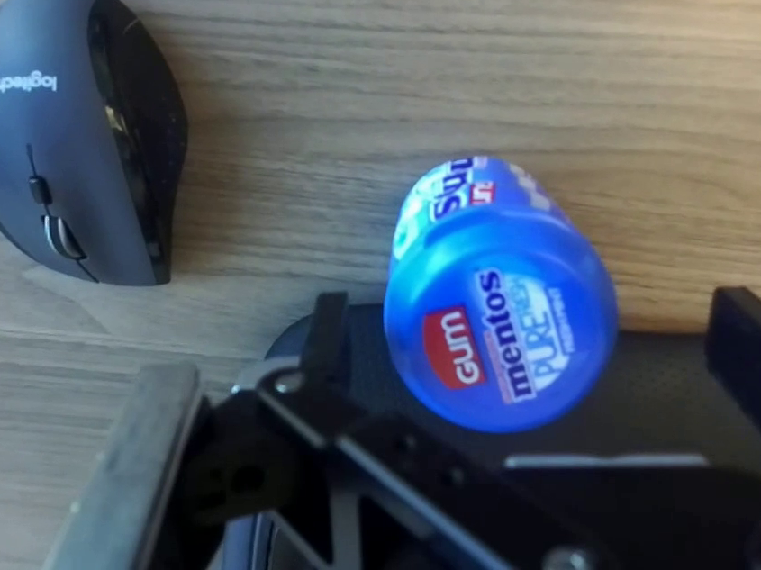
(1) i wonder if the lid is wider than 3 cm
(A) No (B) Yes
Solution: B
